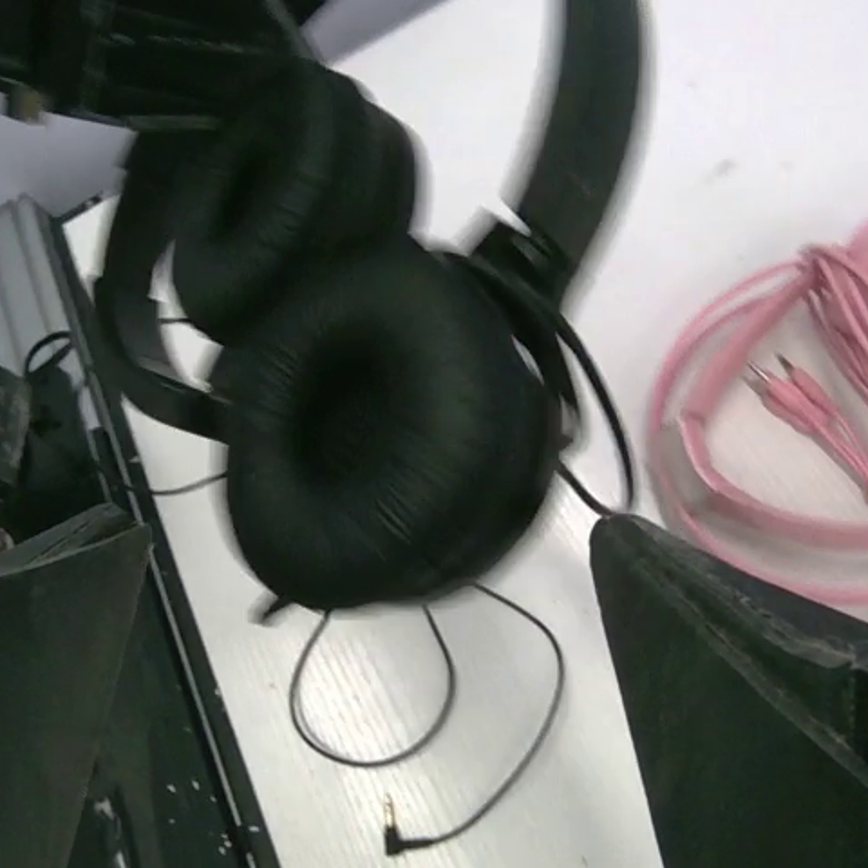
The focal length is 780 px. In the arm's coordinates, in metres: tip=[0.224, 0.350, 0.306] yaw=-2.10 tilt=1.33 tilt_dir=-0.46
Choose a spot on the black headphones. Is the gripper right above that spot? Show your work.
Black headphones: pixel (387, 407)
Going straight down, the gripper lands at: (366, 526)
Offset right in the picture ≈ 0.008 m
Offset up in the picture ≈ 0.018 m
Picture right, in the arm's axes = (cos(yaw), sin(yaw)) = (cos(-2.10), sin(-2.10)) = (-0.505, -0.863)
Picture up, in the arm's axes = (-sin(yaw), cos(yaw)) = (0.863, -0.505)
Move = offset right × picture right + offset up × picture up = 0.008 × (-0.505, -0.863) + 0.018 × (0.863, -0.505) = (0.011, -0.016) m
Target = tip + move = (0.224, 0.350) + (0.011, -0.016) = (0.235, 0.334) m
Distance to move = √(0.011² + (-0.016)²) = 0.019 m
Lined up (within 0.02 m)? 0.019 < 0.02, so yes
